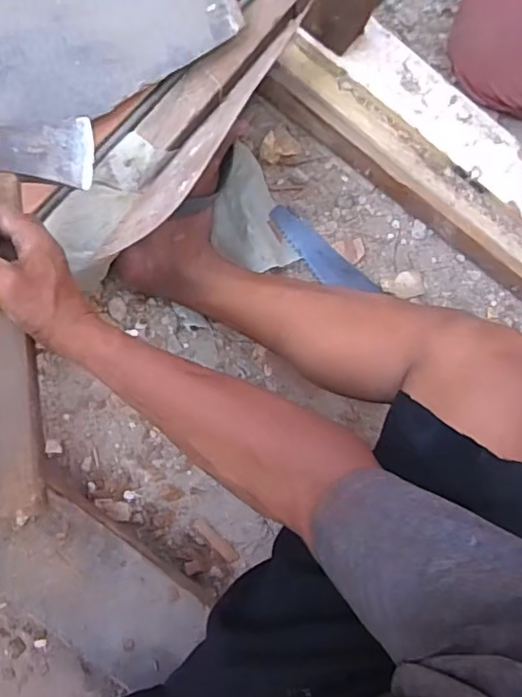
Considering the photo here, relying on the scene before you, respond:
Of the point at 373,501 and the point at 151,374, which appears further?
the point at 151,374

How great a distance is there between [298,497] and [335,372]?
206 mm

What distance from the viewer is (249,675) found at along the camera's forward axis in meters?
0.438

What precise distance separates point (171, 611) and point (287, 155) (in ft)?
1.791

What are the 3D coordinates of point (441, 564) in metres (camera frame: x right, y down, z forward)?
(0.091, 0.109, 0.288)

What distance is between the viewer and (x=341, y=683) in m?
0.427

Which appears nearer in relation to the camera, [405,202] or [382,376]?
[382,376]

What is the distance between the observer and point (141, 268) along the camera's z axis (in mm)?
678

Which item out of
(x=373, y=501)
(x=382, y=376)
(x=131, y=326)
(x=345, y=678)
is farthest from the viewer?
(x=131, y=326)

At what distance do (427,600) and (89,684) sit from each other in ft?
1.607

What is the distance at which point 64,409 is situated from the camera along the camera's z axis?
0.678 metres

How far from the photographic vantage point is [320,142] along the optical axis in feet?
2.462

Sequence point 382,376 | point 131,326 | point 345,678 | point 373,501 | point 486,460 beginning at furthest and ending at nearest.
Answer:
point 131,326
point 382,376
point 486,460
point 345,678
point 373,501

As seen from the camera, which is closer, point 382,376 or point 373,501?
point 373,501

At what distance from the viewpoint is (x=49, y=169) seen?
1.679 ft

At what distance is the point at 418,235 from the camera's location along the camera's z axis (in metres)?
0.763

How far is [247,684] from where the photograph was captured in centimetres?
43.4

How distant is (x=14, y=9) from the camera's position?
1.859ft

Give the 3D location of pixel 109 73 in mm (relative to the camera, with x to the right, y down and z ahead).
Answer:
(-151, -272, 601)

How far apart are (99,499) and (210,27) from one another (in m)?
0.523

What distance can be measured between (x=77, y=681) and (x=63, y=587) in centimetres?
14.0

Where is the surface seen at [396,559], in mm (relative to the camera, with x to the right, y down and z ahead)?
(72, 112, 304)

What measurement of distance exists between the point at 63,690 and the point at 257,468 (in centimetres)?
41.4
